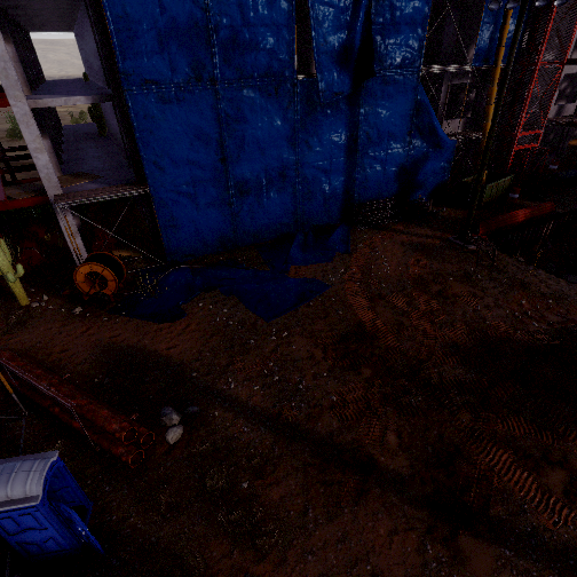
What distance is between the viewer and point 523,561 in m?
7.35

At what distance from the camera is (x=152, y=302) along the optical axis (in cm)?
1667

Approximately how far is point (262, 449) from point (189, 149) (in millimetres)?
14151

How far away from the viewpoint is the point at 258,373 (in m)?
12.6

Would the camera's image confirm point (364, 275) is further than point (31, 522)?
Yes

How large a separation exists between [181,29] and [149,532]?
58.9 ft

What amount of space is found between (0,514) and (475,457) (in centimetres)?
1090

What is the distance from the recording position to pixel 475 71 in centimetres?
2346

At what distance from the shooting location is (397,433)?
10.4 metres

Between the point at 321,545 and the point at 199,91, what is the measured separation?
17.8m

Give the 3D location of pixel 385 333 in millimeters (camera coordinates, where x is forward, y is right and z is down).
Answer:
(14270, 3822, 1829)

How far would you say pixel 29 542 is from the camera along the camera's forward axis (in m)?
7.37

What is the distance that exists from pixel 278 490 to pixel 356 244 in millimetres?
15050

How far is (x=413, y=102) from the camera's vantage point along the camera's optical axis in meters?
22.4

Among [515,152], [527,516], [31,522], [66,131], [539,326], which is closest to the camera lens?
[31,522]

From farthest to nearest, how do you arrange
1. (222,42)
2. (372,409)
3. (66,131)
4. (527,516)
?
(66,131) > (222,42) > (372,409) > (527,516)

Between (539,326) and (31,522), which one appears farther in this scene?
(539,326)

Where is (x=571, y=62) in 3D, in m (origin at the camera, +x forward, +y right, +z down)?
(28.69, 21.27, -16.78)

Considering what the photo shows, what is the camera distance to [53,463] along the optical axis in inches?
294

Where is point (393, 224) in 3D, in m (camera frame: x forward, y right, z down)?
(23.49, 6.66, -3.91)

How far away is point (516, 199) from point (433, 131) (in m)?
8.34

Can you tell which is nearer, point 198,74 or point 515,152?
point 198,74

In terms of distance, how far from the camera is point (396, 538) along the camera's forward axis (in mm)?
7833
